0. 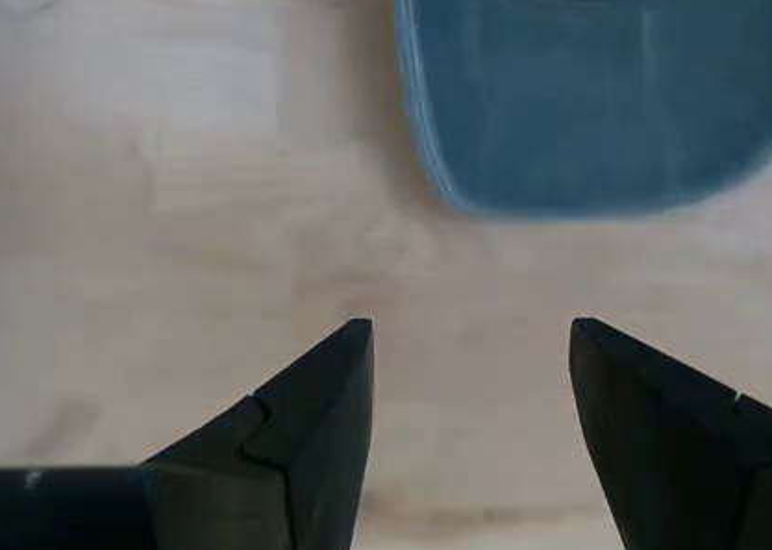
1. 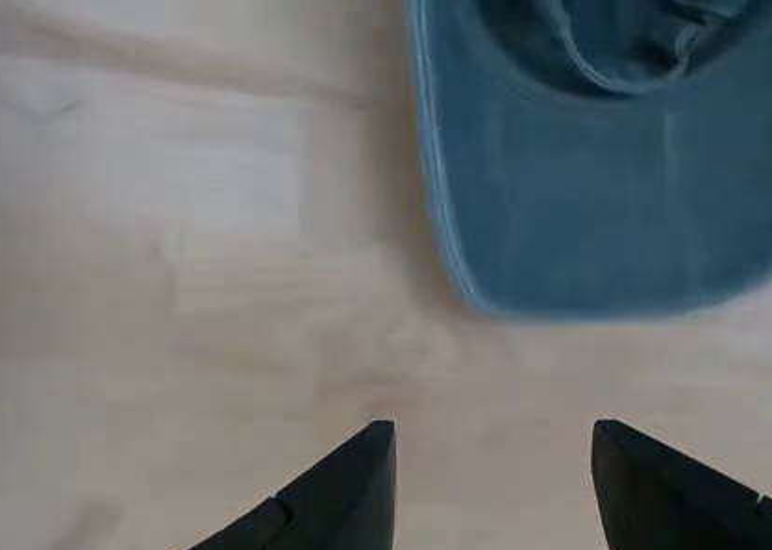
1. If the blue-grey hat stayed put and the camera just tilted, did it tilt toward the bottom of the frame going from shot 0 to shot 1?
No
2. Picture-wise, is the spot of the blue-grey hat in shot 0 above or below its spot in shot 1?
Above
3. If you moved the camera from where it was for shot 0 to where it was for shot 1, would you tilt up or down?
Up
